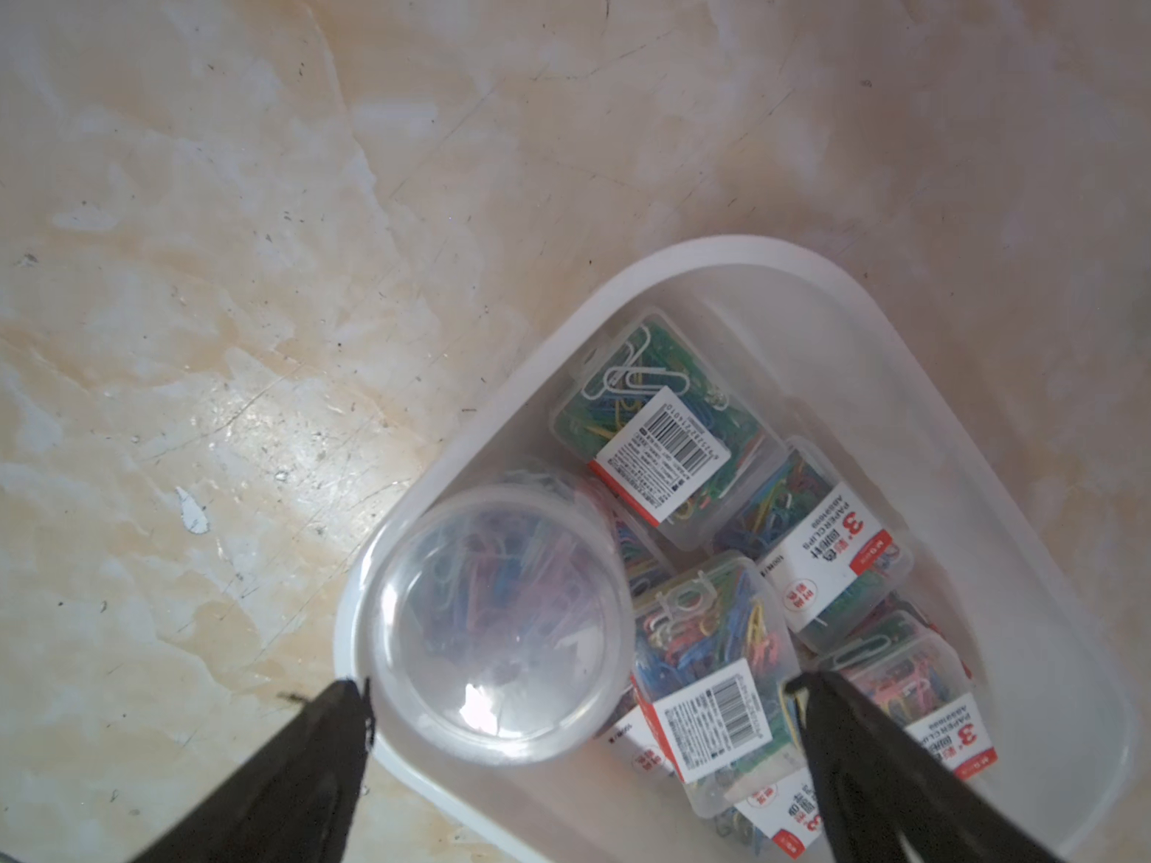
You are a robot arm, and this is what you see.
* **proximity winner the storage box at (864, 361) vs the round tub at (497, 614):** round tub
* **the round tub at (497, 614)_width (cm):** 6.2
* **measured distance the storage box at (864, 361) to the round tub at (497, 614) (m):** 0.113
